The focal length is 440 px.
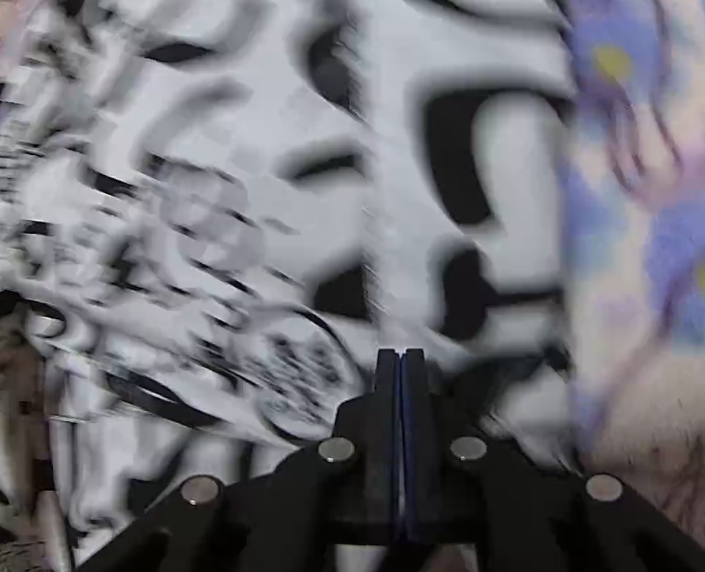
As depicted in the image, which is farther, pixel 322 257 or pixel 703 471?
pixel 322 257

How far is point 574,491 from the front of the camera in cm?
6.7

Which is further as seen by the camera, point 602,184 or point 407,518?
point 602,184

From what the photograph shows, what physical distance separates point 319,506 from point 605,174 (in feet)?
0.385

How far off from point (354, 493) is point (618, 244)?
9.7 centimetres

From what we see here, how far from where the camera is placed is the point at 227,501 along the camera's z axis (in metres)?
0.072

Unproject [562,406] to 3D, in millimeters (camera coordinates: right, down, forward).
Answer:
(57, 35, 109)

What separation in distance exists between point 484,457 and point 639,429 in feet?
0.195

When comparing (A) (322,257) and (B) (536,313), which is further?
(A) (322,257)

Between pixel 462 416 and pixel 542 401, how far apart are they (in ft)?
0.104

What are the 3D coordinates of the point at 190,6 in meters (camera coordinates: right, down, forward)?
(-0.096, -0.153, 0.199)

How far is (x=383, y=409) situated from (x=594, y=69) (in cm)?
12.5

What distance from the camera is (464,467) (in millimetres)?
75

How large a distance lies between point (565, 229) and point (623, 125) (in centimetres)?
4.0

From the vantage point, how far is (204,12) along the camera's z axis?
190mm

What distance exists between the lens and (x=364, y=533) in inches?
2.74

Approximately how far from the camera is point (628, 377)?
0.104m

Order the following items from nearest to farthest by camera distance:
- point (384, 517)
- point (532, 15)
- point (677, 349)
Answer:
point (384, 517) → point (677, 349) → point (532, 15)

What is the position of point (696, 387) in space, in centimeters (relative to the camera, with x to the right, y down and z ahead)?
(9.4, 3.2, 9.3)

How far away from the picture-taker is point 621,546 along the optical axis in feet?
0.166

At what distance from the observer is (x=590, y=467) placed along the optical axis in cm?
10.4

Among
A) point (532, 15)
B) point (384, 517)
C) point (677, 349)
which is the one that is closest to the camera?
point (384, 517)

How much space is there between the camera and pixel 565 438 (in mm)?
106
